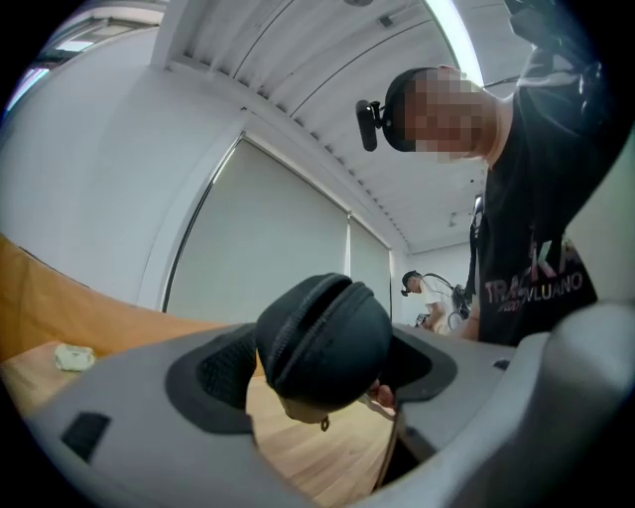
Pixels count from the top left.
> From where this photo was taken, how far away is the spot at pixel [303, 131], in m? Roughly is fine.
1.5
> From where this photo was taken, how far away is the spot at pixel [453, 248], in m? Roughly is fine.
3.1
> From where this photo was taken, how far away is the spot at pixel [257, 286], in m? Roughly is fine.
1.1
> From where this photo was taken, how far away is the spot at pixel [417, 231], in m? Roughly is fine.
3.2
> From where this photo was taken, how far away is the spot at pixel [412, 248], in m? Roughly is fine.
3.7
